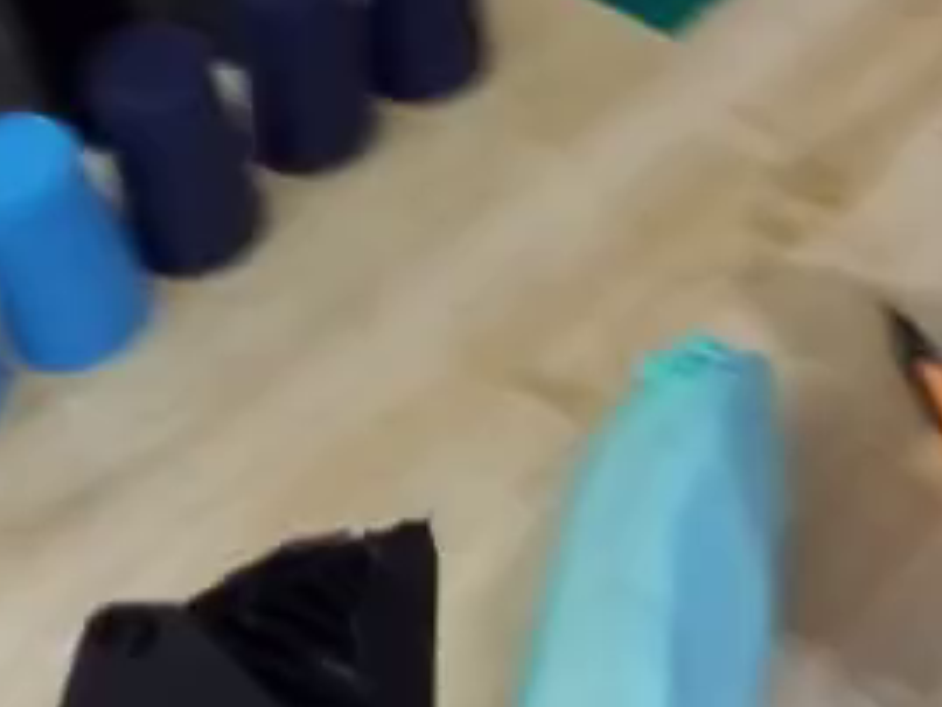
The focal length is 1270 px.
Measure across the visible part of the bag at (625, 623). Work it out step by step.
True size: about 9.1 cm
Endpoints: (536, 605), (772, 654)
Apparent size = sqrt((772 - 536)^2 + (654 - 605)^2) = 241 px
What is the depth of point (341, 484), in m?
0.560
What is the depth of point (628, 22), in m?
0.717
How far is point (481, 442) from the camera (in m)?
0.568
